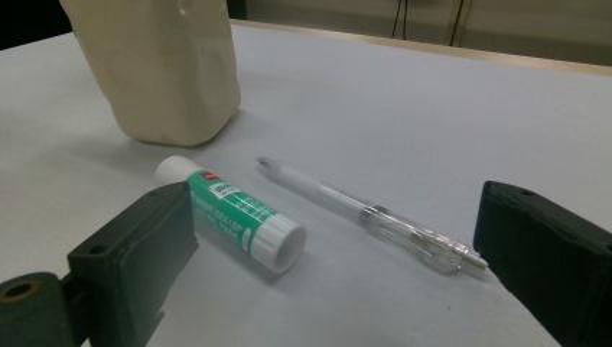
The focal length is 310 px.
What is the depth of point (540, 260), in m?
0.072
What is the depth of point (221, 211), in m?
0.154
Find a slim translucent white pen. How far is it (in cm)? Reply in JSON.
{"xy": [446, 255], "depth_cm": 15.0}
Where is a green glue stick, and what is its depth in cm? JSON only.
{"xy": [256, 227], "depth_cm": 14.3}
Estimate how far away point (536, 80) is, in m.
0.311
